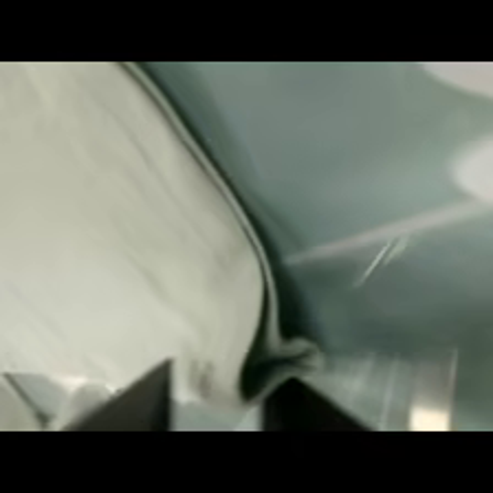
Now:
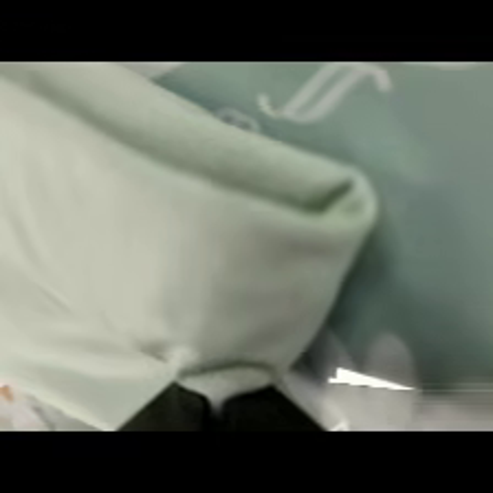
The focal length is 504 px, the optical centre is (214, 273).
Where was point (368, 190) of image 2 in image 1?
out of view
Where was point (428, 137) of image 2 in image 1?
out of view
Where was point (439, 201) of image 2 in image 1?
out of view
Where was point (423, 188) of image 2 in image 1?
out of view
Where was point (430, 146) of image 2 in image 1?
out of view
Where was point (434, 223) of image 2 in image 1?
out of view
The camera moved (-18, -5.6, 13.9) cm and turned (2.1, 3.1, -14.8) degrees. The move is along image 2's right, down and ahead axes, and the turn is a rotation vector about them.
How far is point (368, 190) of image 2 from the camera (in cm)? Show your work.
Same point in image 1: out of view, so can't triangulate
Depth ≈ 11.9 cm
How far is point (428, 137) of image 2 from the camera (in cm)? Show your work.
Same point in image 1: out of view, so can't triangulate
Depth ≈ 10.5 cm
